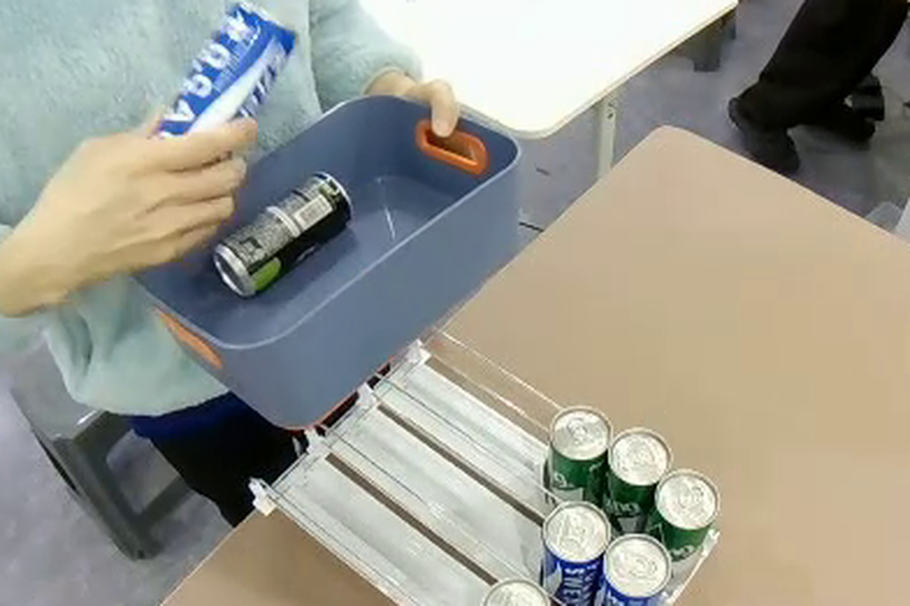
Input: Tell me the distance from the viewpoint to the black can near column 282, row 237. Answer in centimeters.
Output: 64 cm
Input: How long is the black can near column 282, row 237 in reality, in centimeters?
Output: 12 cm
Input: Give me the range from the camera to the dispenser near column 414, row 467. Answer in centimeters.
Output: 82 cm
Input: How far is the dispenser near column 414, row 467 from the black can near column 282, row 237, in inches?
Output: 11 in
